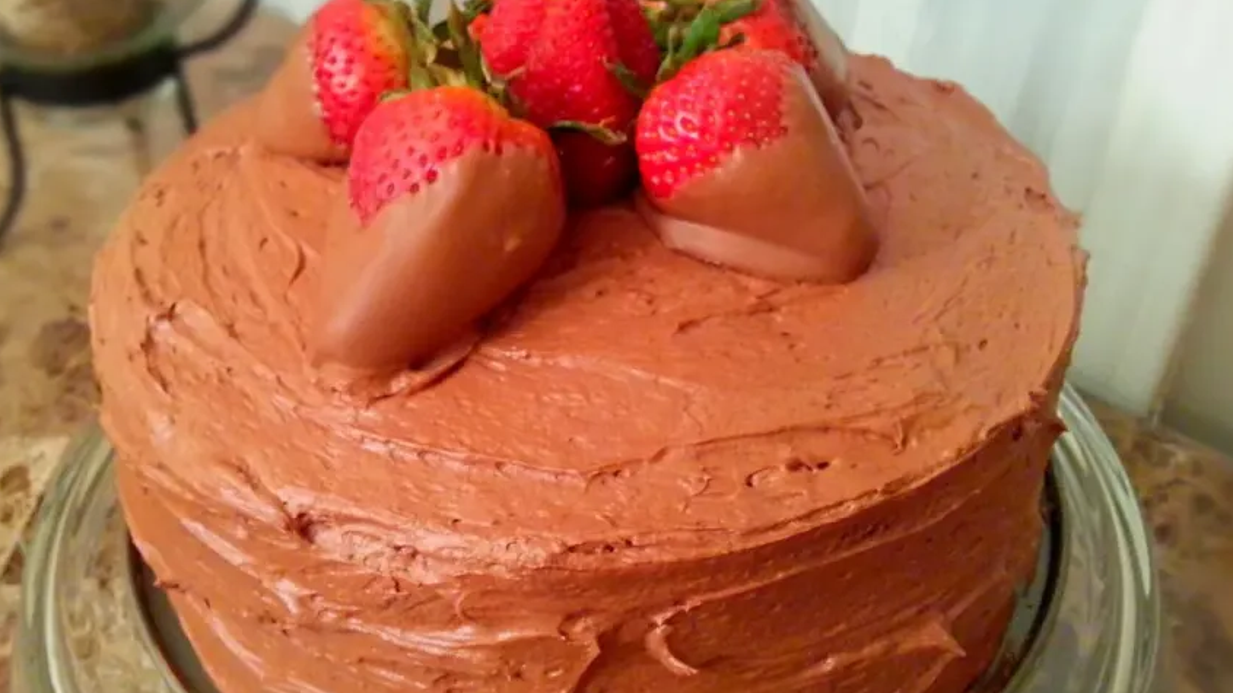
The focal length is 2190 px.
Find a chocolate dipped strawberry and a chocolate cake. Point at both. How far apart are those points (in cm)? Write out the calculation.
Chocolate dipped strawberry: pixel (434, 226), depth ≈ 44.5 cm
Chocolate cake: pixel (587, 476), depth ≈ 43.8 cm
Offset in the image plane ≈ 5.9 cm
Depth offset = 44.5 − 43.8 = 0.7 cm
Total distance = √(offset in the image plane² + depth offset²) = √(5.9² + 0.7²) = 5.9 cm
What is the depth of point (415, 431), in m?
0.448
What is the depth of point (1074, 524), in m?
0.542
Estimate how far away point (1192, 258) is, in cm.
59.7
